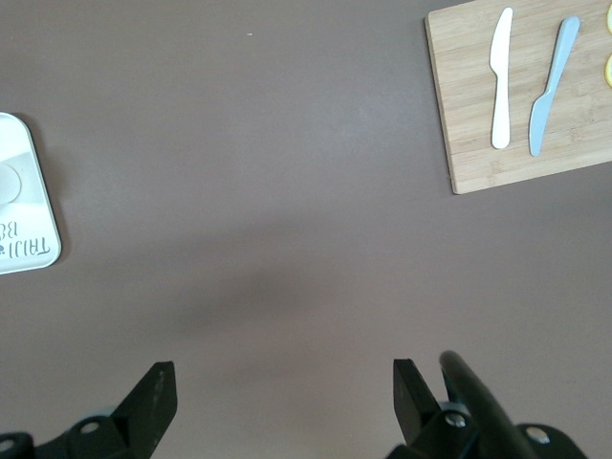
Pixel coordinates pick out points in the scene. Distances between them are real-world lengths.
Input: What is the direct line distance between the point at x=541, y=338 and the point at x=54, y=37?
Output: 80.9 centimetres
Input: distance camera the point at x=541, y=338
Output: 54.9 centimetres
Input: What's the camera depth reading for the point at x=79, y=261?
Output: 54.0 centimetres
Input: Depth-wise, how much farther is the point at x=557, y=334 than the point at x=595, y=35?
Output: 8.2 centimetres
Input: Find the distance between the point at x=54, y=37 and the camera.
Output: 49.0 centimetres
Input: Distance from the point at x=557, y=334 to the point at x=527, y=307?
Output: 6.5 centimetres
